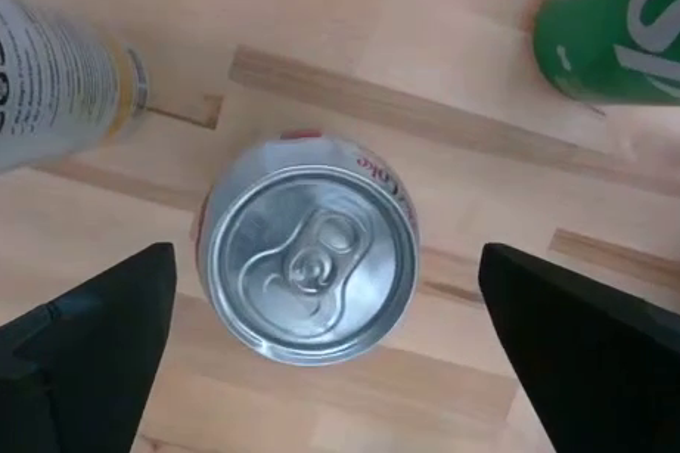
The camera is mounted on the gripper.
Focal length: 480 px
width of the Diet Coke can at (309, 269) = 57 millimeters
camera range to the Diet Coke can at (309, 269) = 122 millimeters
distance between the green Sprite can at (652, 21) and the Diet Coke can at (309, 269) = 140 millimeters
the green Sprite can at (652, 21) distance to camera = 155 millimeters
